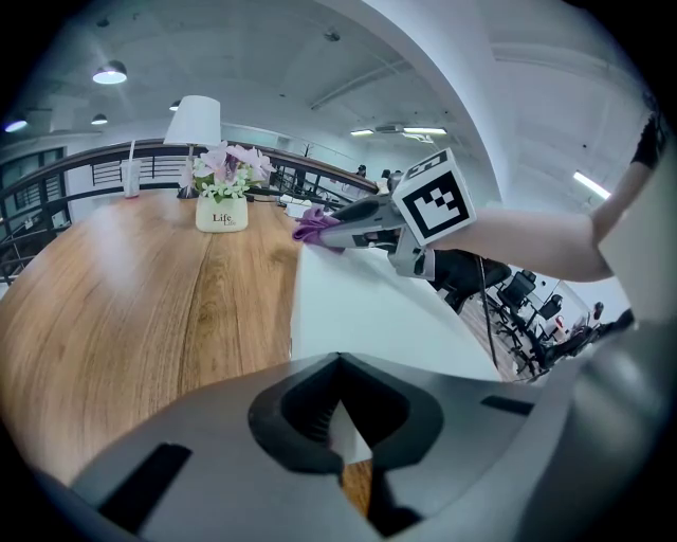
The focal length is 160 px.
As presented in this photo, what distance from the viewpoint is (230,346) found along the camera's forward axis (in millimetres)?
141

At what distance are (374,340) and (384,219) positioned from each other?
5.30 inches

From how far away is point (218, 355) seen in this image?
0.422 ft

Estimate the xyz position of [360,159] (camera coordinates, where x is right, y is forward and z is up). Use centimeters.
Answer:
(75.0, 473.1, 387.9)

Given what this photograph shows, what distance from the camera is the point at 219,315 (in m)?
0.164

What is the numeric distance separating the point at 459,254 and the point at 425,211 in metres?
0.927

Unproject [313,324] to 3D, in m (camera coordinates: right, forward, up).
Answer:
(-0.022, 0.138, -0.046)

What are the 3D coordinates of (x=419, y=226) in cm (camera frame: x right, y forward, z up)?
(8.2, 14.8, 4.8)

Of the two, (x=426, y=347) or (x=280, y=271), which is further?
(x=280, y=271)

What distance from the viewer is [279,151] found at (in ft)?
2.418

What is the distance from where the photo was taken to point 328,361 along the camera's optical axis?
0.092 metres

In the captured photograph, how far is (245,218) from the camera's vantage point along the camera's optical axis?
35.4 centimetres

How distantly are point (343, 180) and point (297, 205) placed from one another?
0.585 meters

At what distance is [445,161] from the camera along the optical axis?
107 millimetres

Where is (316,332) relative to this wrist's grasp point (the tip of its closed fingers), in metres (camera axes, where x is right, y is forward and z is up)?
(-0.026, 0.023, 0.002)

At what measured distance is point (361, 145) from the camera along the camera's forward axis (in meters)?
4.560

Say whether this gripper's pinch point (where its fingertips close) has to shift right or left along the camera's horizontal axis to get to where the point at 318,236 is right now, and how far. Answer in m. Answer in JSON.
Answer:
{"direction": "left", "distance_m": 0.037}

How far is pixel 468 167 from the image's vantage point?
9.581 feet

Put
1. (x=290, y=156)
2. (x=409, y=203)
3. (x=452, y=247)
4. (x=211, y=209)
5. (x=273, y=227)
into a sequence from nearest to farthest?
(x=409, y=203) < (x=452, y=247) < (x=211, y=209) < (x=273, y=227) < (x=290, y=156)

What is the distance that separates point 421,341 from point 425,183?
0.156m

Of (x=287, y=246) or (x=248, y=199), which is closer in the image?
(x=287, y=246)

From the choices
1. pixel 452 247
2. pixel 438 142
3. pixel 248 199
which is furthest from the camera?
pixel 438 142

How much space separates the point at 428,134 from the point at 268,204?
4562 mm

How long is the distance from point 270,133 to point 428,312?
6.244 metres

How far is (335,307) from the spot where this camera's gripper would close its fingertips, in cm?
5.1

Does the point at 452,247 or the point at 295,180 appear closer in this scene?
the point at 452,247

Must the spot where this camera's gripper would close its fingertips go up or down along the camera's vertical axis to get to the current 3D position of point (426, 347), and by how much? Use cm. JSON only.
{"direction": "down", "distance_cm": 2.5}
